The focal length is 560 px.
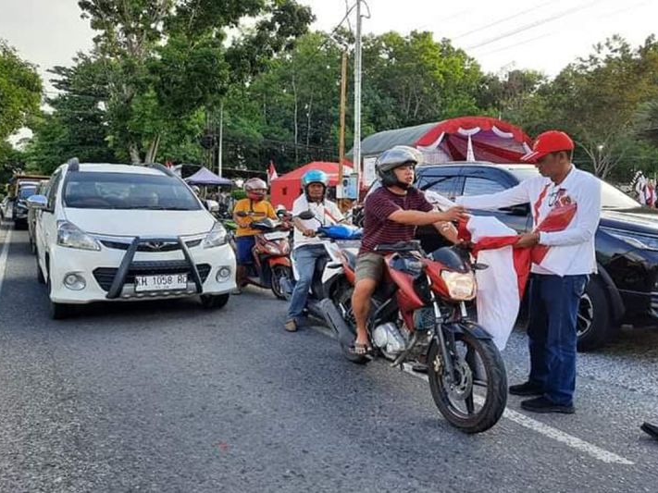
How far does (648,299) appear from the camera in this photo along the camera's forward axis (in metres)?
4.61

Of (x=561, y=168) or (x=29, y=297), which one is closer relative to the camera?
(x=561, y=168)

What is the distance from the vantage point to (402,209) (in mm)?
3667

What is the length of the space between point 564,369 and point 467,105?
45.8m

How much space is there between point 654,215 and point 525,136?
35.7 ft

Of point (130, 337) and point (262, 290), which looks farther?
point (262, 290)

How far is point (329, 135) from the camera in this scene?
45.8 m

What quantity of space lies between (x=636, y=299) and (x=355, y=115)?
1418 cm

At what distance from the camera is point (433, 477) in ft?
8.89

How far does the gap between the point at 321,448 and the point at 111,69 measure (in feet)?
74.4

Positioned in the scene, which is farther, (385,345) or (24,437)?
(385,345)

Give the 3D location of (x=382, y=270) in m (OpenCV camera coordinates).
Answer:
(0.37, 0.17, 3.85)

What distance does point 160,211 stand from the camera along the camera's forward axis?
20.5ft

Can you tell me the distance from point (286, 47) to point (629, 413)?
1780 cm

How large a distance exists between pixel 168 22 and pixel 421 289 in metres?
19.0

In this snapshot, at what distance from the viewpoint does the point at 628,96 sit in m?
27.1

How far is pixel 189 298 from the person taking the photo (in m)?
6.95

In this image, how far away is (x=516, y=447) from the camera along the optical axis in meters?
3.06

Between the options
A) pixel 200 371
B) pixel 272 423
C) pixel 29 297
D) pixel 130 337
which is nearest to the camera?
pixel 272 423

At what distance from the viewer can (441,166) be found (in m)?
6.94

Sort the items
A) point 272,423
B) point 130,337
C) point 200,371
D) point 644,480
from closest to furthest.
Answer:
1. point 644,480
2. point 272,423
3. point 200,371
4. point 130,337

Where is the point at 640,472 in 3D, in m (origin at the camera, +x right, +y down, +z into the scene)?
(1.57, 1.14, 2.80)

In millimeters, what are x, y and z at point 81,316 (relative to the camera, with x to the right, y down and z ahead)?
(-2593, 738, 5842)
